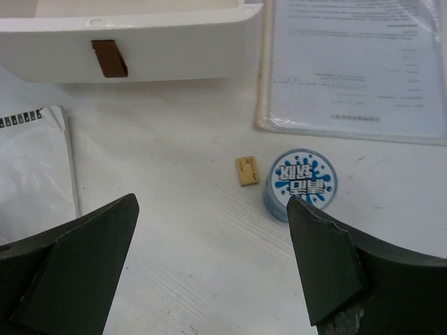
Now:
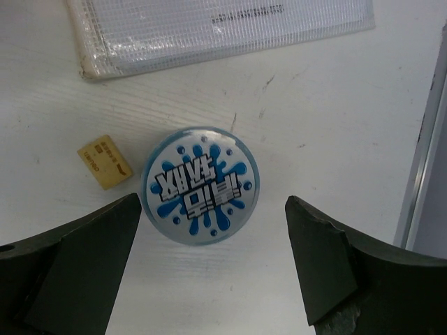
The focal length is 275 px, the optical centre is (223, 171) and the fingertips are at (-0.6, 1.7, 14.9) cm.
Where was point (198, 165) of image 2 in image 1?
[303, 168]
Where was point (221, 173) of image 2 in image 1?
[315, 176]
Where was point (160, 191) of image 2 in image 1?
[279, 174]
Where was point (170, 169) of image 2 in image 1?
[288, 165]
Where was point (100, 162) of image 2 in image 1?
[245, 168]
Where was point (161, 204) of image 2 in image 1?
[278, 180]
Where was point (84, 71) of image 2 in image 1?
[256, 123]
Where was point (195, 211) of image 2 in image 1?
[294, 192]
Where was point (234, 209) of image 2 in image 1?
[317, 199]
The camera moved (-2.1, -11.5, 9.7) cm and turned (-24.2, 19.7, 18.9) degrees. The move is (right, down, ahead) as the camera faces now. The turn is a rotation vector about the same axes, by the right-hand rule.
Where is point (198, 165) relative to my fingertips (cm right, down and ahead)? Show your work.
Same point in image 1: (303, 168)
Lens distortion: small
Without the rotation = (303, 168) rotated by (24.2, -19.7, -18.9) degrees = (184, 35)
Disparity in y = 35 − 165 = -130 px
Pixels from centre = 35 − 171 = -136 px
Depth = (focal length × move down − pixels from centre × move ahead) ÷ disparity = (275 × (-11.5) − (-136) × 9.7) ÷ (-130) = (-3162.5 − (-1319.2)) ÷ (-130) = -1843.3 ÷ (-130) = 14.2 cm
Right of the camera = (x − centre x) × depth ÷ focal length = (198 − 223) × 14.2 ÷ 275 = -1.3 cm
Down from the camera = (y − centre y) × depth ÷ focal length = (165 − 171) × 14.2 ÷ 275 = -0.3 cm
Offset = (right, down, depth) − fingertips = (-1.3, -0.3, 14.2) − (-0.6, 1.7, 14.9) = (-0.7, -2.0, -0.7) cm
Would closing now pinch that exact spot? no
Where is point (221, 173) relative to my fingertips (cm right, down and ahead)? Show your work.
Same point in image 1: (315, 176)
Lens distortion: small
Without the rotation = (315, 176) rotated by (24.2, -19.7, -18.9) degrees = (198, 41)
Disparity in y = 41 − 173 = -132 px
Pixels from centre = 41 − 171 = -130 px
Depth = (focal length × move down − pixels from centre × move ahead) ÷ disparity = (275 × (-11.5) − (-130) × 9.7) ÷ (-132) = (-3162.5 − (-1261)) ÷ (-132) = -1901.5 ÷ (-132) = 14.4 cm
Right of the camera = (x − centre x) × depth ÷ focal length = (221 − 223) × 14.4 ÷ 275 = -0.1 cm
Down from the camera = (y − centre y) × depth ÷ focal length = (173 − 171) × 14.4 ÷ 275 = 0.1 cm
Offset = (right, down, depth) − fingertips = (-0.1, 0.1, 14.4) − (-0.6, 1.7, 14.9) = (0.5, -1.6, -0.5) cm
Would closing now pinch that exact spot? maybe
